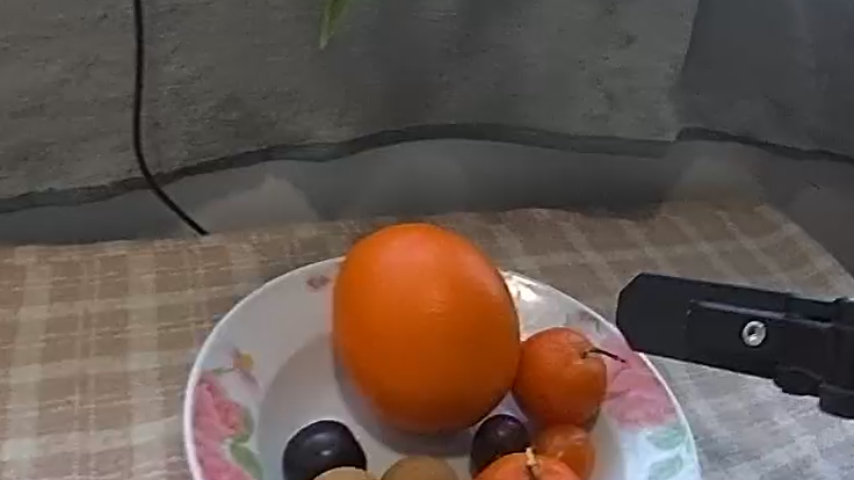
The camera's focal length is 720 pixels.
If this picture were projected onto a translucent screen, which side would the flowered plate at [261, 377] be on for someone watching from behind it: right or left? Right.
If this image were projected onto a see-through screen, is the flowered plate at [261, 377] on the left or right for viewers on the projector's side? Left.
